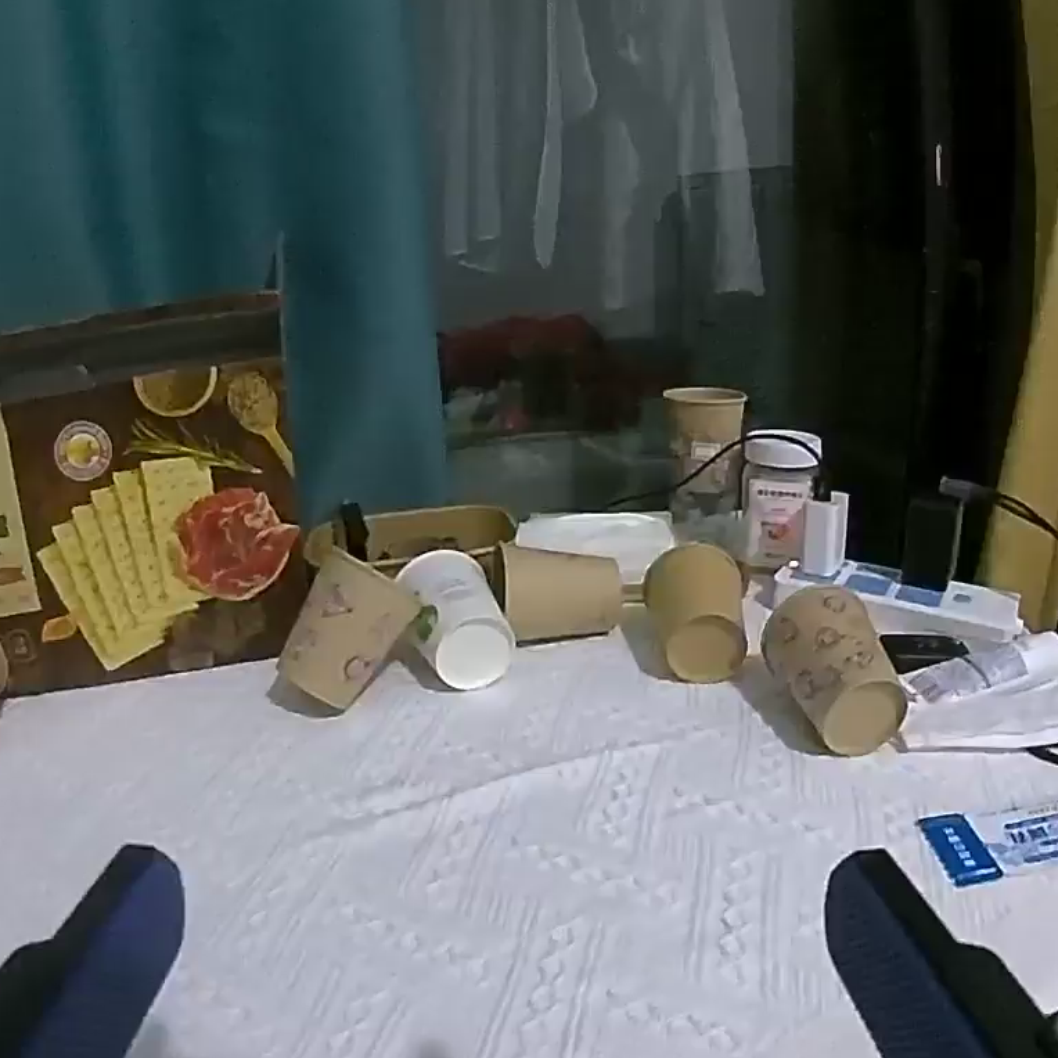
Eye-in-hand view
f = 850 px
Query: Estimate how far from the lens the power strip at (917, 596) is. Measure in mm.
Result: 581 millimeters
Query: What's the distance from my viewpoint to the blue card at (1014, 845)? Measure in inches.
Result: 14.3 inches
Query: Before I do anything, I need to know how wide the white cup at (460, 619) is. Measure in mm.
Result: 58 millimeters
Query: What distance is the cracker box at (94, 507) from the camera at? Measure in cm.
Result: 53.6 centimeters
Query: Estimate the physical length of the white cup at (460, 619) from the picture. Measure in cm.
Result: 10.3 centimeters
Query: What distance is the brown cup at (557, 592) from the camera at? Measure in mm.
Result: 586 millimeters
